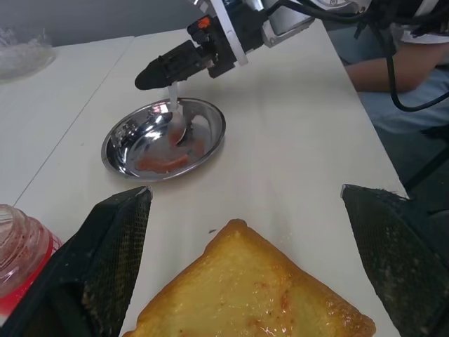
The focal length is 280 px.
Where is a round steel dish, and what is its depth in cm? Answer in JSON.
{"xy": [137, 149], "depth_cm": 31.9}
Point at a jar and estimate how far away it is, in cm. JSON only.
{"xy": [29, 245], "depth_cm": 17.2}
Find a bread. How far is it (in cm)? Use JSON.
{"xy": [243, 289], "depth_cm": 17.3}
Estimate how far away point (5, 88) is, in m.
0.533
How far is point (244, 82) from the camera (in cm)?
39.3
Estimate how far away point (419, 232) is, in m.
0.062
